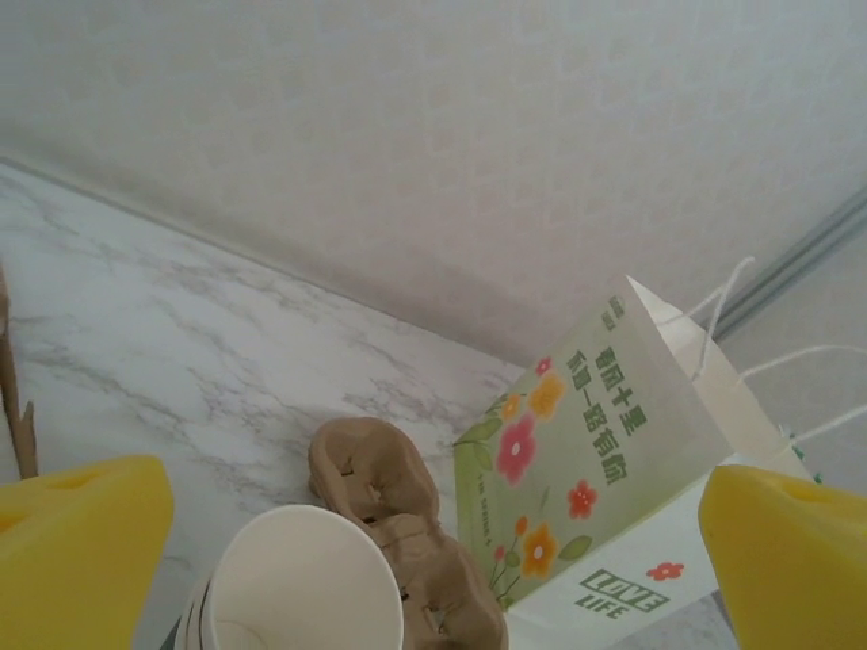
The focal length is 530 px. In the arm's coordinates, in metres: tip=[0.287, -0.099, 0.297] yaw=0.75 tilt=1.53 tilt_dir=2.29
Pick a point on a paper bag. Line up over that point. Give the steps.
Paper bag: at (583, 467)
Where the gripper would land: below the image
Offset right in the image ~ 0.224 m
Offset up in the image ~ 0.216 m
Image right, in the arm's axes = (cos(yaw), sin(yaw)) = (cos(0.75), sin(0.75)) = (0.732, 0.682)
Image up, in the arm's axes = (-sin(yaw), cos(yaw)) = (-0.682, 0.732)
Move = offset right * image right + offset up * image up = 0.224 * (0.732, 0.682) + 0.216 * (-0.682, 0.732) = (0.017, 0.311) m
Goal = tip + move = (0.287, -0.099) + (0.017, 0.311) = (0.304, 0.212) m
Length of the move = sqrt(0.017**2 + 0.311**2) = 0.311 m
Lined up already (within 0.02 m)? 0.311 >= 0.02, so no
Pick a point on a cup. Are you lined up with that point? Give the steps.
Cup: at (300, 581)
Where the gripper would land: below the image
Offset right in the image ~ 0.048 m
Offset up in the image ~ 0.090 m
Image right, in the arm's axes = (cos(yaw), sin(yaw)) = (cos(0.75), sin(0.75)) = (0.732, 0.682)
Image up, in the arm's axes = (-sin(yaw), cos(yaw)) = (-0.682, 0.732)
Move = offset right * image right + offset up * image up = 0.048 * (0.732, 0.682) + 0.090 * (-0.682, 0.732) = (-0.026, 0.099) m
Goal = tip + move = (0.287, -0.099) + (-0.026, 0.099) = (0.261, 0.000) m
Length of the move = sqrt((-0.026)**2 + 0.099**2) = 0.102 m
Lined up (within 0.02 m)? 0.102 >= 0.02, so no
